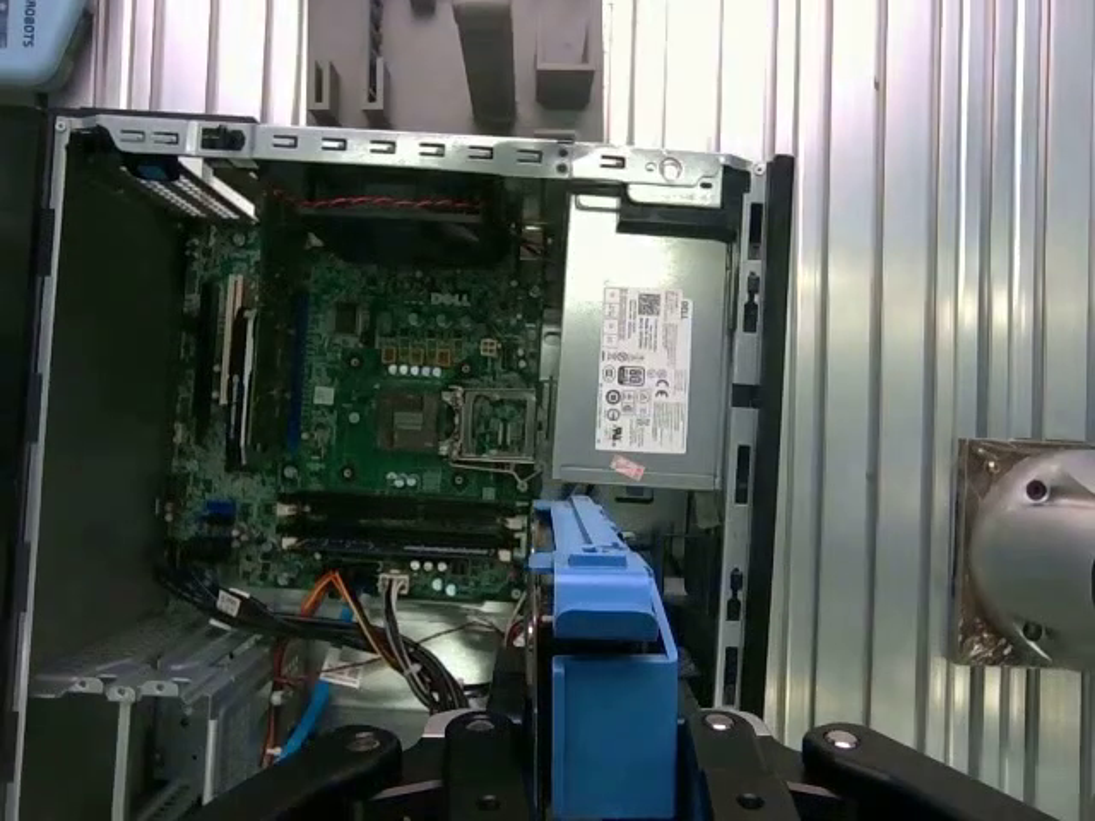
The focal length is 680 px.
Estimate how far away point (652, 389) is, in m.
0.318
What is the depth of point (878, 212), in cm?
48.5
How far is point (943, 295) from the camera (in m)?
0.485
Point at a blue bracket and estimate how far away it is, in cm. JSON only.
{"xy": [613, 700], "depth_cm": 11.4}
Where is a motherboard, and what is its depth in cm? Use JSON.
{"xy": [360, 397], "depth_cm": 45.7}
